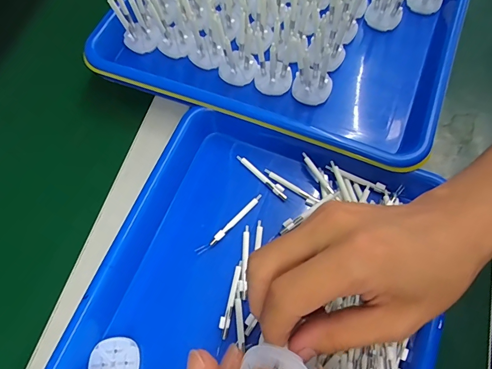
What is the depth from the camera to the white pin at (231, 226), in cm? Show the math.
Edge pixels: (197, 253), (261, 195)
Actual size across the view ≈ 7.3 cm
Size in pixels = √((261 - 197)² + (253 - 195)²) = 86 px
Focal length ≈ 370 px
Distance from the camera = focal length × actual size / size in pixels = 370 × 7.3 / 86 = 31.4 cm
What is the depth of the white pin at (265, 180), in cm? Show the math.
Edge pixels: (237, 155), (286, 199)
Actual size across the view ≈ 5.8 cm
Size in pixels = √((286 - 237)² + (199 - 155)²) = 66 px
Distance from the camera = focal length × actual size / size in pixels = 370 × 5.8 / 66 = 32.5 cm
